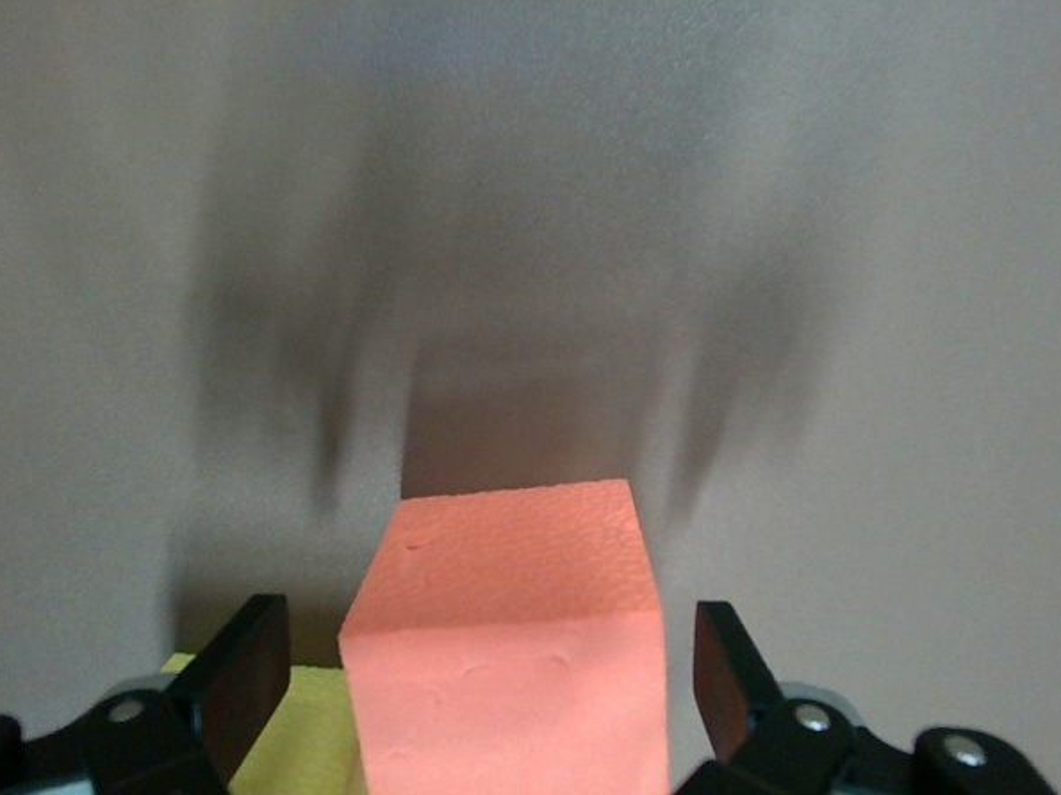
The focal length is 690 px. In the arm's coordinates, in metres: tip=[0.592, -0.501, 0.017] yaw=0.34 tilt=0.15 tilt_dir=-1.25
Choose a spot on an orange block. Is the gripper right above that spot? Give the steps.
Orange block: pixel (505, 635)
Going straight down, the gripper lands at: (493, 636)
Gap right in the picture ≈ 0.006 m
Gap up in the picture ≈ 0.028 m
Picture right, in the arm's axes = (cos(yaw), sin(yaw)) = (cos(0.34), sin(0.34)) = (0.943, 0.333)
Picture up, in the arm's axes = (-sin(yaw), cos(yaw)) = (-0.333, 0.943)
Move = gap right × picture right + gap up × picture up = 0.006 × (0.943, 0.333) + 0.028 × (-0.333, 0.943) = (-0.004, 0.028) m
Target = tip + move = (0.592, -0.501) + (-0.004, 0.028) = (0.588, -0.473) m
Distance to move = √((-0.004)² + 0.028²) = 0.028 m
Lined up (within 0.02 m)? 0.028 ≥ 0.02, so no
